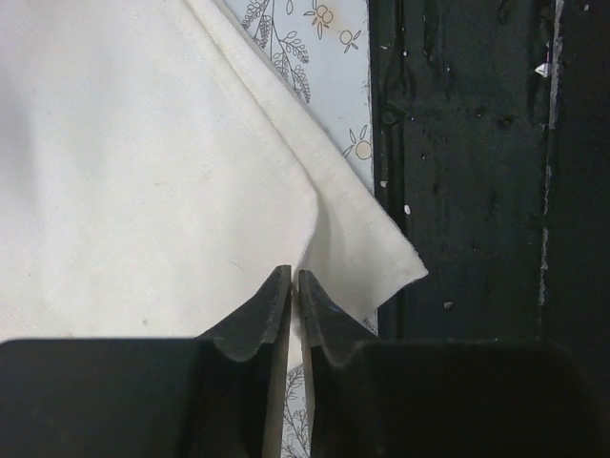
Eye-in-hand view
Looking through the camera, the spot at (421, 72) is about 16.8 centimeters away.
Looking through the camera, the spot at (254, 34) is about 18.0 centimeters away.
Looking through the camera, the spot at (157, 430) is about 3.0 centimeters away.
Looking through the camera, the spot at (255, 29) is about 17.9 centimeters away.
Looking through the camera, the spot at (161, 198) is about 19.7 centimeters away.
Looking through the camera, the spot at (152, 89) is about 18.9 centimeters away.
